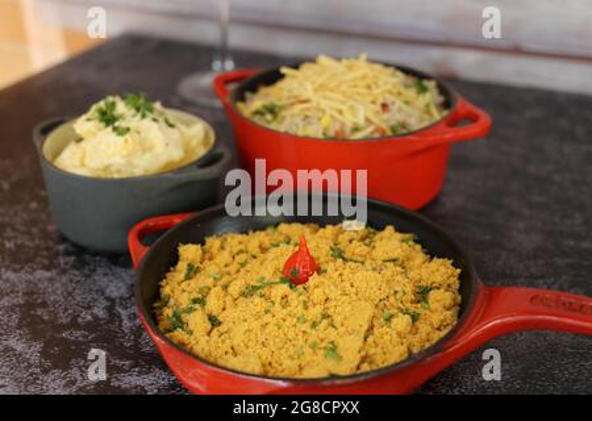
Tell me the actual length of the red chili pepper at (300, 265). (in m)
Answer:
close to 0.026 m
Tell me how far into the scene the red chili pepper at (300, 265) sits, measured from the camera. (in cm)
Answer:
63.7 cm, roughly.
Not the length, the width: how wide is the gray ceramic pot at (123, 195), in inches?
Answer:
Close to 4.2 in.
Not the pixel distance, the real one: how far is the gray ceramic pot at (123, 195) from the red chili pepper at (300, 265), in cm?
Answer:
13.8 cm
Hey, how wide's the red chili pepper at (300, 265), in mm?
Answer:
Roughly 18 mm.
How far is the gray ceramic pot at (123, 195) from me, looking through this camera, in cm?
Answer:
Close to 70.9 cm.
